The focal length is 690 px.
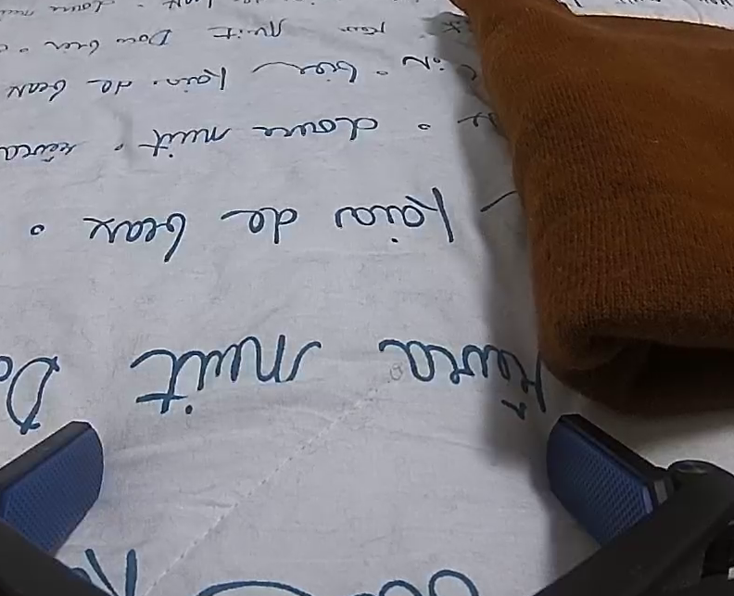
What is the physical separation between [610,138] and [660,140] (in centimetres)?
1.5

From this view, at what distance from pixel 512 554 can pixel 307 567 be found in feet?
0.13

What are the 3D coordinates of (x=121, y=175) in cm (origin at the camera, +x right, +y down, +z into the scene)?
(-9.2, -4.6, 24.6)

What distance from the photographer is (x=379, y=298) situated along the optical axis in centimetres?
18.6

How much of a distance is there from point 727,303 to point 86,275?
0.17 meters

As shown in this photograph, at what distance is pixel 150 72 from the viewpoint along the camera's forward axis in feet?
1.07

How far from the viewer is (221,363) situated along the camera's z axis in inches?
6.55

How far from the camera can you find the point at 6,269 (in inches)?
7.85

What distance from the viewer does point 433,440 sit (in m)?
0.15

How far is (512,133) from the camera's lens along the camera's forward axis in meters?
0.21

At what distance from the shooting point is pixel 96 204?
230 mm

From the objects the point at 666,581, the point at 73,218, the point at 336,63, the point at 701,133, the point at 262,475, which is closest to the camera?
the point at 666,581

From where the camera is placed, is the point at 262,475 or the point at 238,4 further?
the point at 238,4

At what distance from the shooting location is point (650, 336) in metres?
0.13

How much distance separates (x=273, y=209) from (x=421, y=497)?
0.12 metres

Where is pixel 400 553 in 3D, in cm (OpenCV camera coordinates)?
(0.7, 4.8, 12.5)

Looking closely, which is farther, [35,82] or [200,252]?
[35,82]

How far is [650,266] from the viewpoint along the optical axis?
0.450 feet

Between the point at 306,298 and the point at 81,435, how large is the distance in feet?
0.25

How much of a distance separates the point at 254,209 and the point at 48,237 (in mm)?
70

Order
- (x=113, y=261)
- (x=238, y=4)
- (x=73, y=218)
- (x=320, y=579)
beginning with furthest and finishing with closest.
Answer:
(x=238, y=4) > (x=73, y=218) > (x=113, y=261) > (x=320, y=579)

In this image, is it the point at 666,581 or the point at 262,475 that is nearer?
the point at 666,581

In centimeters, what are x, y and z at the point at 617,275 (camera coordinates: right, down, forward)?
(5.2, -0.4, 13.7)
